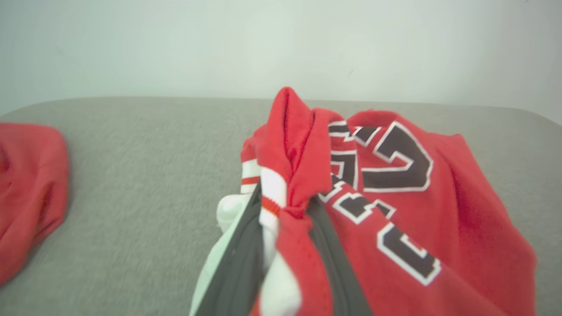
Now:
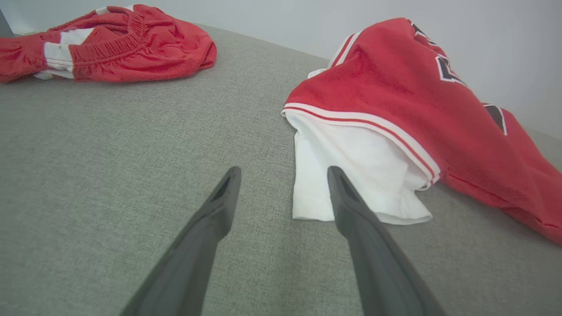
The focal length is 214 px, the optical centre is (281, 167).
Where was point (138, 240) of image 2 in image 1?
out of view
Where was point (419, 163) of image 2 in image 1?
out of view
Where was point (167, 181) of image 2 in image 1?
out of view
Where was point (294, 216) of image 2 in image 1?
out of view
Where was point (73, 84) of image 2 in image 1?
out of view
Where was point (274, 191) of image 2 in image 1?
out of view
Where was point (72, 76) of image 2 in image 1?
out of view
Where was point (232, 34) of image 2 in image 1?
[114, 113]
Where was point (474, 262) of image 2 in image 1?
out of view
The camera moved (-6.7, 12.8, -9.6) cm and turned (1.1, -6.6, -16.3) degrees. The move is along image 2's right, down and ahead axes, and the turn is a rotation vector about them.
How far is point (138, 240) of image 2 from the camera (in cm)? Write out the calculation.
Match in image 1: out of view, so can't triangulate
Depth ≈ 13.6 cm
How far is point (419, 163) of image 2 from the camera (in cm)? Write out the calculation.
Match in image 1: out of view, so can't triangulate
Depth ≈ 18.6 cm
